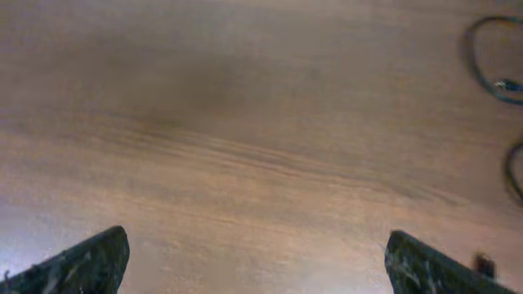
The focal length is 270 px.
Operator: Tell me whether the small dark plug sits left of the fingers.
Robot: no
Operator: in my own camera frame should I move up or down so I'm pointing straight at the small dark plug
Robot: Down from the camera's view.
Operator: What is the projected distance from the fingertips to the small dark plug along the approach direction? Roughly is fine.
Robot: Roughly 153 mm.
